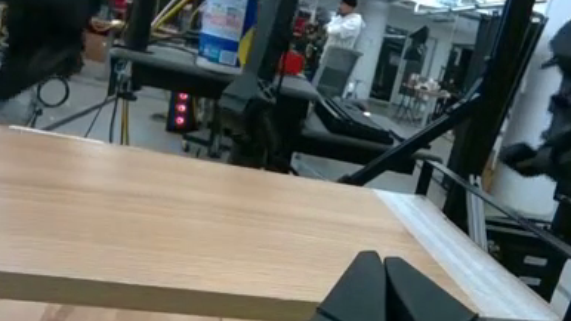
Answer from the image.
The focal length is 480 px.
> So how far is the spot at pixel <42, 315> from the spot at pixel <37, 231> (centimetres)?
20 cm
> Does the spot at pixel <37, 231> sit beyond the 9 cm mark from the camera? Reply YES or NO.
YES
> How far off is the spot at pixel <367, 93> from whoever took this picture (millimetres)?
3498 mm
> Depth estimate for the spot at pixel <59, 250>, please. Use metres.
0.21 m
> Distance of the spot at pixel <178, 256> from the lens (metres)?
0.22 m
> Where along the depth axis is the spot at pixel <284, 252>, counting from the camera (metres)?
0.25 m
